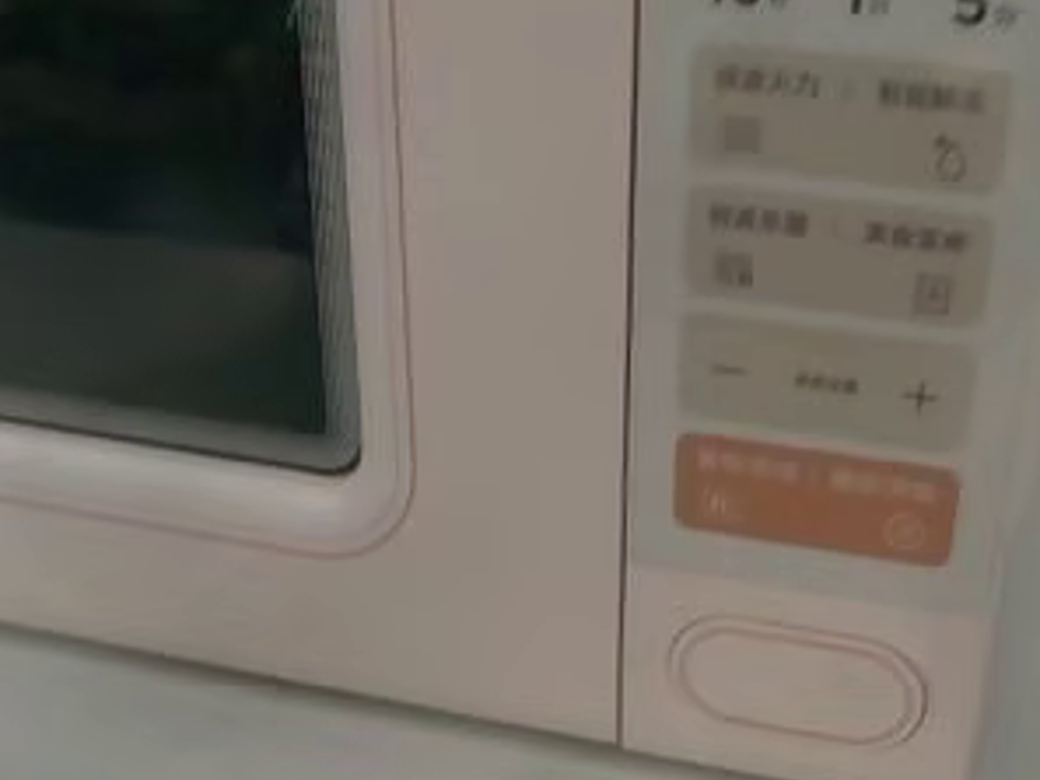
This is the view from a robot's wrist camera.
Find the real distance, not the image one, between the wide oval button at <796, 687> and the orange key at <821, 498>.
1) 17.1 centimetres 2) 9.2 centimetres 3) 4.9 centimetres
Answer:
3) 4.9 centimetres
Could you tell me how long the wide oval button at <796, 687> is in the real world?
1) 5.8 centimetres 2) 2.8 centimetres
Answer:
1) 5.8 centimetres
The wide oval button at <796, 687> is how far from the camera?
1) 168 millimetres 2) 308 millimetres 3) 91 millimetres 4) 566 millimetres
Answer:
2) 308 millimetres
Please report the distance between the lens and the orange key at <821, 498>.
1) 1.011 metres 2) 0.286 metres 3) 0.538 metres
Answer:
2) 0.286 metres
